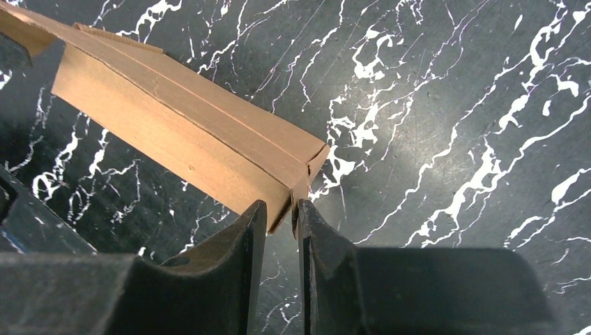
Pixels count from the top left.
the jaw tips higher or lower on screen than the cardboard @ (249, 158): lower
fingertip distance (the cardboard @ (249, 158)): 3.0 cm
